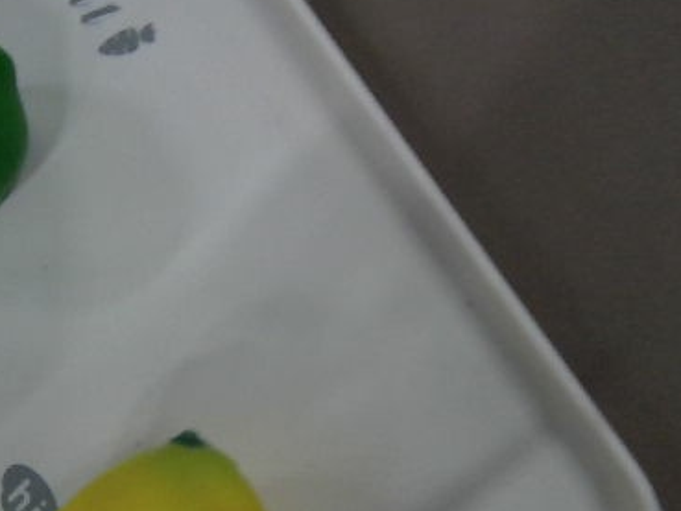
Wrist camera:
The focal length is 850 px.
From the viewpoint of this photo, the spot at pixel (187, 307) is 22.6 cm away.
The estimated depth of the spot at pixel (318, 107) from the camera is 22.0 cm.
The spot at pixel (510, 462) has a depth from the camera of 20.6 cm.
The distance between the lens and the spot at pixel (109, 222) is 23.2 cm.
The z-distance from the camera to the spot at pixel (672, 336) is 20.1 cm.
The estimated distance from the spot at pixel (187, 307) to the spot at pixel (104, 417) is 3.9 cm.
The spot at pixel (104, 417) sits 23.0 cm from the camera.
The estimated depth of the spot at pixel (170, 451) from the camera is 20.0 cm.
